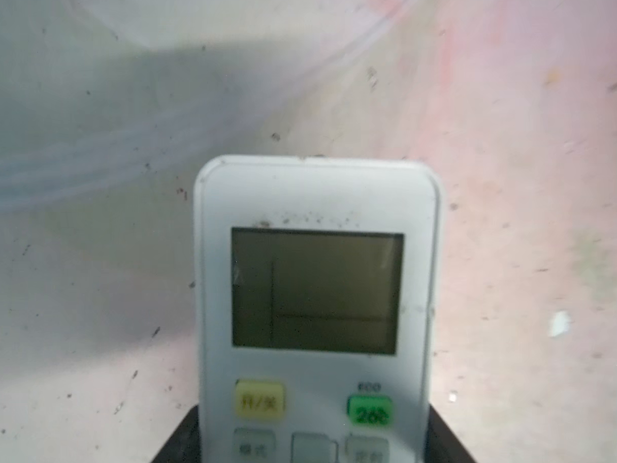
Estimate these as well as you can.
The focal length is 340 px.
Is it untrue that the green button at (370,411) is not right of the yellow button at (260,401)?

yes

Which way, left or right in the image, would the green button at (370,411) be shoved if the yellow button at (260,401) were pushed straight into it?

right

